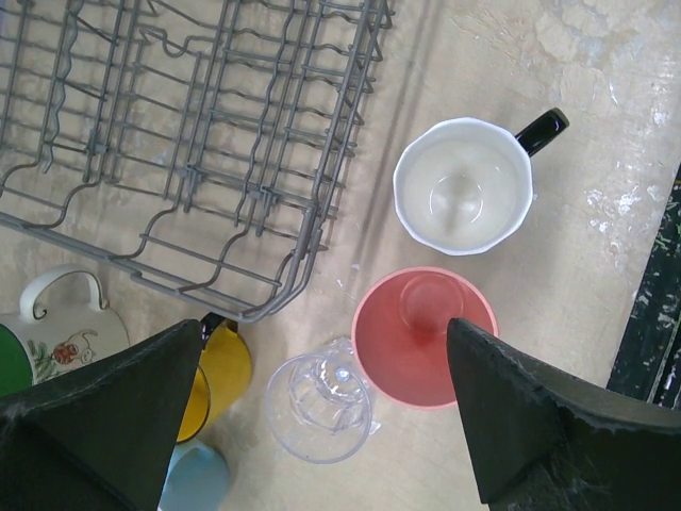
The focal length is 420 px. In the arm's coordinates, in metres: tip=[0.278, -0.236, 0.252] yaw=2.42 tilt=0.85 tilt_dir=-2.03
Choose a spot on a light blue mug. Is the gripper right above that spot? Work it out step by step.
Light blue mug: pixel (197, 479)
Going straight down, the gripper lands at: (384, 294)
Error right in the image ≈ -0.180 m
Error up in the image ≈ -0.181 m
Image right, in the arm's axes = (cos(yaw), sin(yaw)) = (cos(2.42), sin(2.42)) = (-0.751, 0.661)
Image up, in the arm's axes = (-sin(yaw), cos(yaw)) = (-0.661, -0.751)
Move = error right × image right + error up × image up = -0.180 × (-0.751, 0.661) + (-0.181) × (-0.661, -0.751) = (0.255, 0.017) m
Goal = tip + move = (0.278, -0.236) + (0.255, 0.017) = (0.533, -0.219) m
Distance to move = √(0.255² + 0.017²) = 0.256 m
Lined up (within 0.02 m)? 0.256 ≥ 0.02, so no
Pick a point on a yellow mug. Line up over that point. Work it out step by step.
Yellow mug: pixel (226, 367)
Going straight down, the gripper lands at: (384, 294)
Error right in the image ≈ -0.151 m
Error up in the image ≈ -0.075 m
Image right, in the arm's axes = (cos(yaw), sin(yaw)) = (cos(2.42), sin(2.42)) = (-0.751, 0.661)
Image up, in the arm's axes = (-sin(yaw), cos(yaw)) = (-0.661, -0.751)
Move = error right × image right + error up × image up = -0.151 × (-0.751, 0.661) + (-0.075) × (-0.661, -0.751) = (0.163, -0.043) m
Goal = tip + move = (0.278, -0.236) + (0.163, -0.043) = (0.441, -0.279) m
Distance to move = √(0.163² + (-0.043)²) = 0.169 m
Lined up before moving (within 0.02 m)? 0.169 ≥ 0.02, so no
